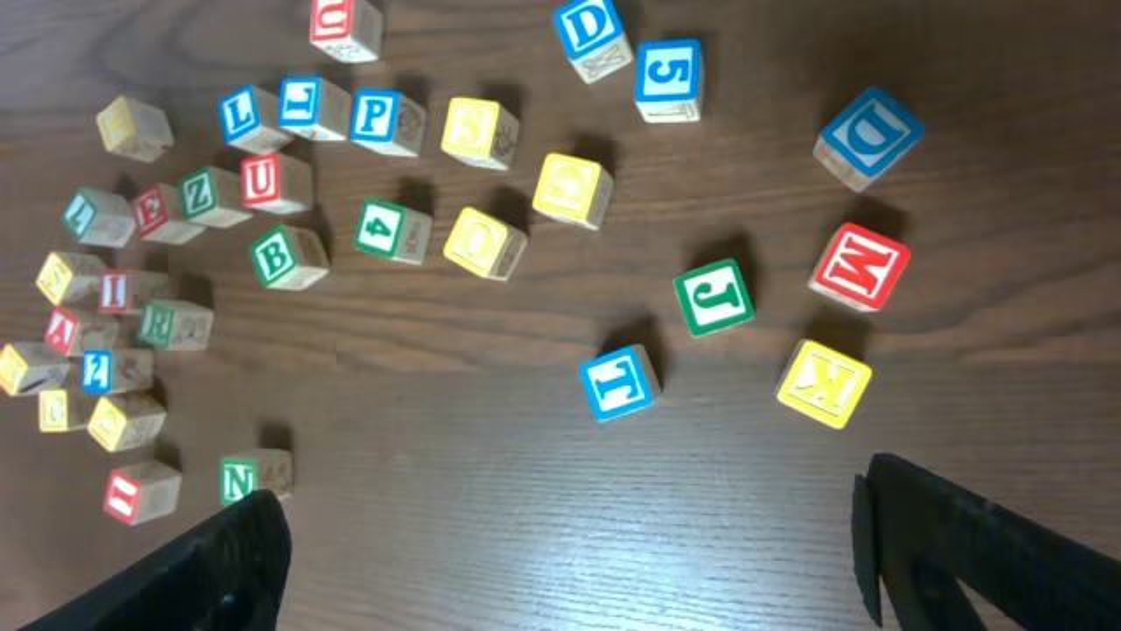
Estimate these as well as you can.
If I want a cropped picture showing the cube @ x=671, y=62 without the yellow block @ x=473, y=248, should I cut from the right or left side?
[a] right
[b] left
[b]
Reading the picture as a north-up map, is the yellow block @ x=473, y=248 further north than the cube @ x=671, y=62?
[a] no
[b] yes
[a]
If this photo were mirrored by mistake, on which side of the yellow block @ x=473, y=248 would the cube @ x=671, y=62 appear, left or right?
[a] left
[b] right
[a]
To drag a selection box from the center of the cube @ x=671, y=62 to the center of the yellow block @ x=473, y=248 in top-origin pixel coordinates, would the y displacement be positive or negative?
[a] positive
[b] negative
[a]
